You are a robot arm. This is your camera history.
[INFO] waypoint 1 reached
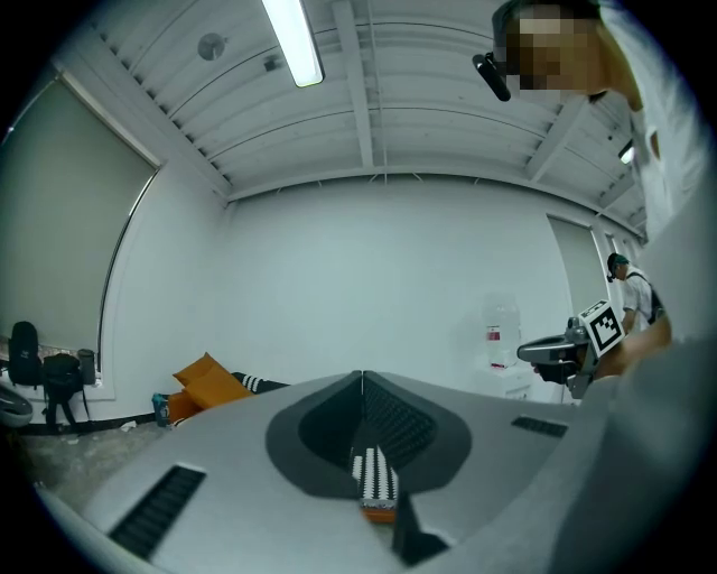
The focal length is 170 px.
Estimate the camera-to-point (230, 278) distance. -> 1.64 m.
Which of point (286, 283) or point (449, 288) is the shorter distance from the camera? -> Point (449, 288).
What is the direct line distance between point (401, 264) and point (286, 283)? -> 1.06 m.
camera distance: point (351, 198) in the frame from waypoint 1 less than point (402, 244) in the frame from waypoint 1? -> No.
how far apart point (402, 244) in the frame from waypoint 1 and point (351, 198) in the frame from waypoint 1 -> 0.77 m.
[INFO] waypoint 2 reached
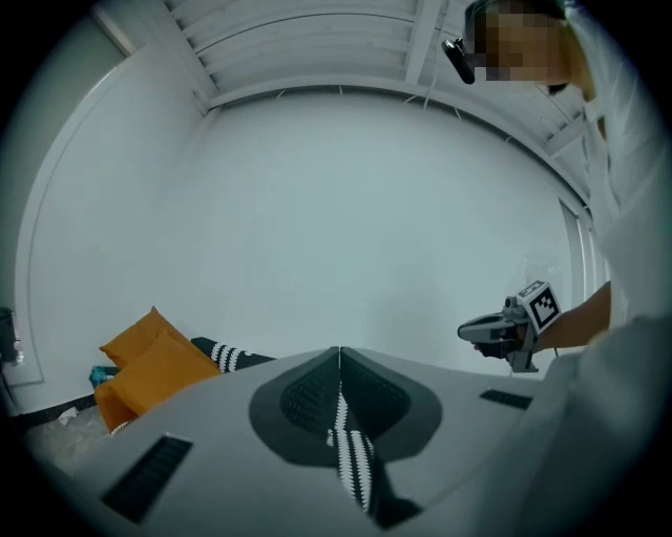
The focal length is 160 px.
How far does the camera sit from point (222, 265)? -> 0.82 m.
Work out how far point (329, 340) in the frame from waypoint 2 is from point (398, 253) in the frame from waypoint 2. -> 0.56 m.
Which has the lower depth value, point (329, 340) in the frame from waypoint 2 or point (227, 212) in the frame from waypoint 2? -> Point (329, 340) in the frame from waypoint 2.
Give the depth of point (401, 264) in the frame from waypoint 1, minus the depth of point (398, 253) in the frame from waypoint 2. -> 0.60 m.
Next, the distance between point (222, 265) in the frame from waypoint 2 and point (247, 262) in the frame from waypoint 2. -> 0.18 m.
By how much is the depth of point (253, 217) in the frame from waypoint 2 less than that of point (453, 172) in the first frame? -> 0.58 m.
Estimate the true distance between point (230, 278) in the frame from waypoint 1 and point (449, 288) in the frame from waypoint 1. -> 2.22 m.
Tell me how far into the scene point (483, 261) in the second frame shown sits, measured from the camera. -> 0.76 m.
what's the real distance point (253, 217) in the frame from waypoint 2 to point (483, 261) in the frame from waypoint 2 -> 1.41 m.
